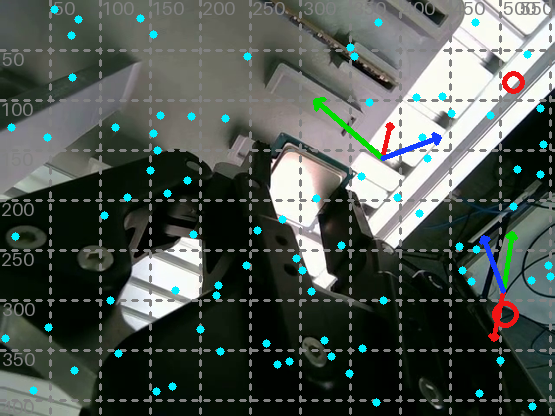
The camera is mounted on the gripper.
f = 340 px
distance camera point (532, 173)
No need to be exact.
94cm
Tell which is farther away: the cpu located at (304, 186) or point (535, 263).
Point (535, 263)
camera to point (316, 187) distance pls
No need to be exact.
15cm
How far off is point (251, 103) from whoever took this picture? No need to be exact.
21cm
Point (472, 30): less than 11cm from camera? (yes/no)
No
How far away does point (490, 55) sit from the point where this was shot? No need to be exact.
20cm
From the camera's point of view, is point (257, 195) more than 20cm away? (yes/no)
No
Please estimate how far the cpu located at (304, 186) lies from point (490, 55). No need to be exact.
15cm
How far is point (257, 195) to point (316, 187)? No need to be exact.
5cm
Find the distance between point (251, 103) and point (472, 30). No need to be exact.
13cm
